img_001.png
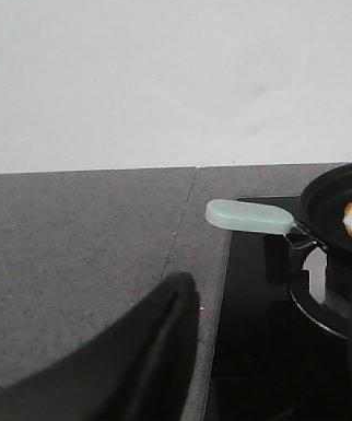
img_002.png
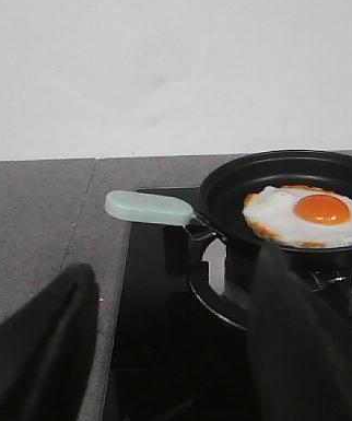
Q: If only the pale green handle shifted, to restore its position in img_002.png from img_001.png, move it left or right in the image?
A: Left.
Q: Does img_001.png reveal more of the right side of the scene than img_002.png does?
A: No.
